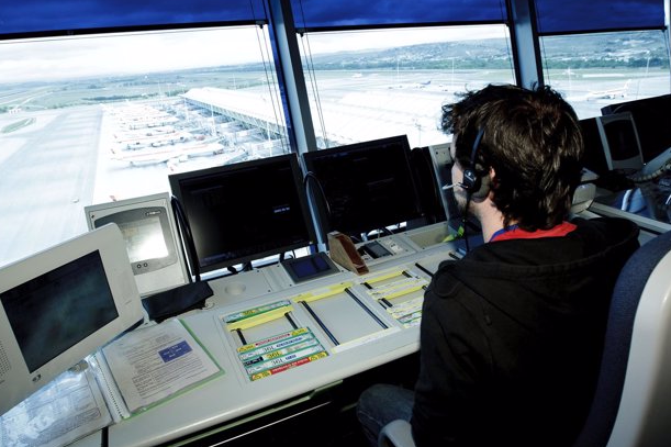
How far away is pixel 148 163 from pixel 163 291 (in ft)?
3.99

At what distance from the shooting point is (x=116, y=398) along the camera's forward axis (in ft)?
4.25

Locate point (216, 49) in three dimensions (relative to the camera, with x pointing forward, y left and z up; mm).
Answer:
(2901, 745, 1090)

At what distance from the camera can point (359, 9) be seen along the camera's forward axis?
3.10m

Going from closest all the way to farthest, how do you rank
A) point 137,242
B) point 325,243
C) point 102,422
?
point 102,422, point 137,242, point 325,243

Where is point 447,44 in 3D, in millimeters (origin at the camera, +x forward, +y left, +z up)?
(3582, -869, 1388)

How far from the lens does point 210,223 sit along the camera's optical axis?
1984 mm

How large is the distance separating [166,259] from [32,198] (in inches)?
47.1

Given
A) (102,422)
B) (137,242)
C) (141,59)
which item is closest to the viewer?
(102,422)

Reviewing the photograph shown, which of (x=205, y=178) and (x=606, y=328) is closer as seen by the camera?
(x=606, y=328)

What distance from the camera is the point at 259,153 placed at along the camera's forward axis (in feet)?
10.2

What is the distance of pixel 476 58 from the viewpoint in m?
3.73

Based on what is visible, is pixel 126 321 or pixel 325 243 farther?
pixel 325 243

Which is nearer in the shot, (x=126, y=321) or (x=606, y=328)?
(x=606, y=328)

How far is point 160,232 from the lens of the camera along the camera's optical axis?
74.9 inches

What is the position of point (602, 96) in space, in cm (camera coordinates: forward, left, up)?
(419, -243, 116)

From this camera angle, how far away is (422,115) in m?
3.51

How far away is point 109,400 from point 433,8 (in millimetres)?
3226

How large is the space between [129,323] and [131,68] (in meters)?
1.76

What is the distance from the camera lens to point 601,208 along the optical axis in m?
2.24

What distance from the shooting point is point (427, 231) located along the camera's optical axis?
7.58 feet

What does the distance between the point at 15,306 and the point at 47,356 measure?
181 millimetres

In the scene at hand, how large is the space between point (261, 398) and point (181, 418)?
21cm
